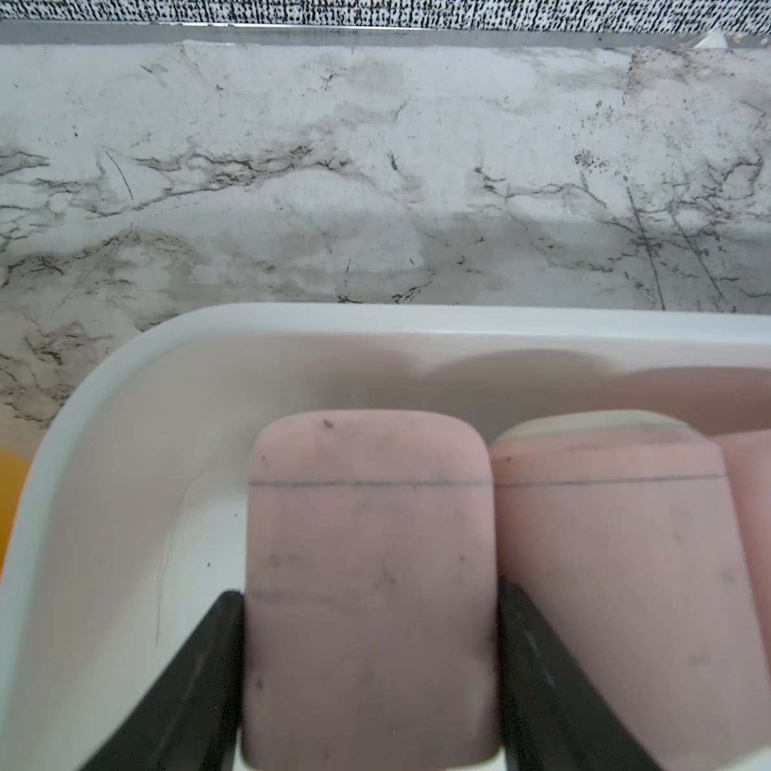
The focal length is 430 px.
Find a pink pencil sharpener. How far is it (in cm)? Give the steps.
Location: (369, 534)
Edge pixels: (245, 590), (497, 590)
Apparent span = 497 − 245 = 252 px
Real span ≈ 5.1 cm
Distance from the camera = focal length × real span ÷ apparent span = 430 × 5.1 ÷ 252 = 8.7 cm
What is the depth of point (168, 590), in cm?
14.9
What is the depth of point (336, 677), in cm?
8.2
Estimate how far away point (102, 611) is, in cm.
12.1
